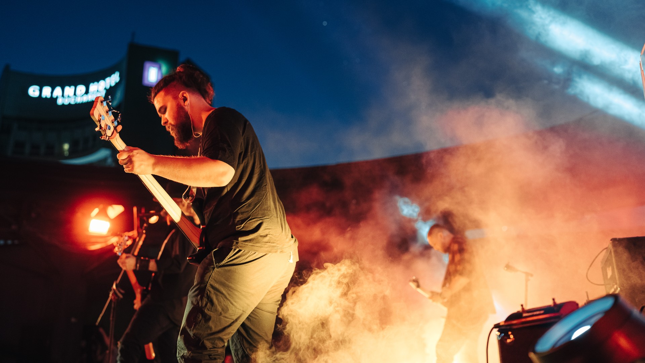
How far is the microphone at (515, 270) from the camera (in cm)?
482.0
